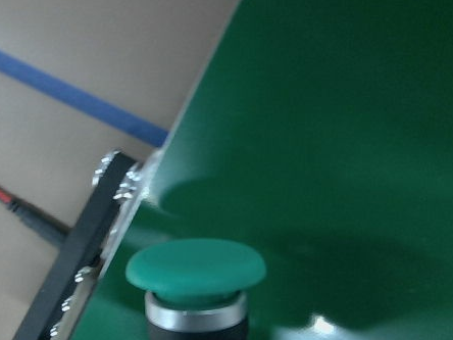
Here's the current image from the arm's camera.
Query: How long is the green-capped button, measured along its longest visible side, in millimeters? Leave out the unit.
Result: 42
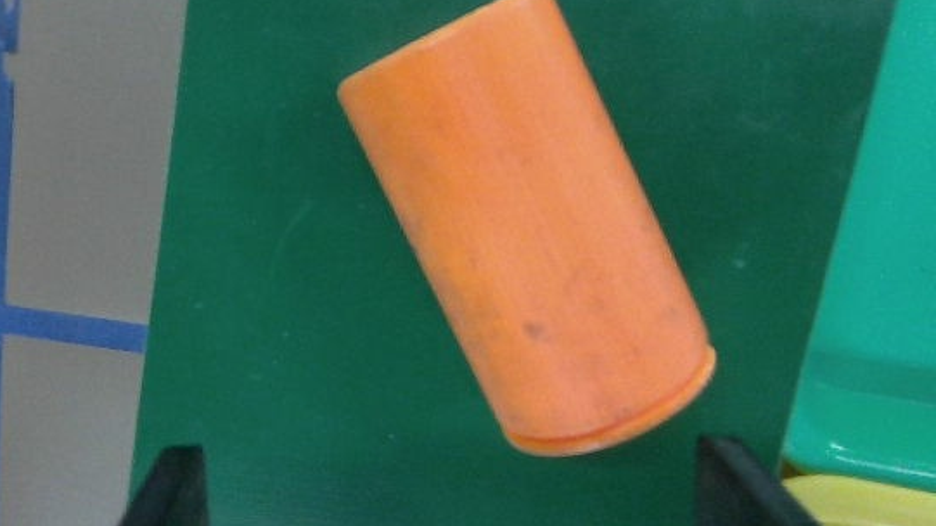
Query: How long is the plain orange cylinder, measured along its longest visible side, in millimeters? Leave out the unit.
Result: 86
